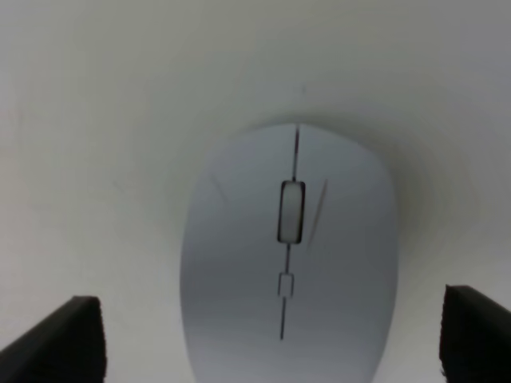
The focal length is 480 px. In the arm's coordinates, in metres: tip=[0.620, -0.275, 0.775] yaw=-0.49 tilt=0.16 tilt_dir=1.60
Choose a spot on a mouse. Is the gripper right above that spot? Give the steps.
Mouse: at (288, 255)
Where the gripper would land: (268, 292)
Gap right in the image ≈ 0.006 m
Gap up in the image ≈ 0.011 m
Image right, in the arm's axes = (cos(yaw), sin(yaw)) = (cos(-0.49), sin(-0.49)) = (0.882, -0.471)
Image up, in the arm's axes = (-sin(yaw), cos(yaw)) = (0.471, 0.882)
Move = gap right · image right + gap up · image up = 0.006 · (0.882, -0.471) + 0.011 · (0.471, 0.882) = (0.010, 0.007) m
Target = tip + move = (0.620, -0.275) + (0.010, 0.007) = (0.630, -0.268) m
Distance to move = √(0.010² + 0.007²) = 0.012 m
Lined up (within 0.02 m)? 0.012 < 0.02, so yes
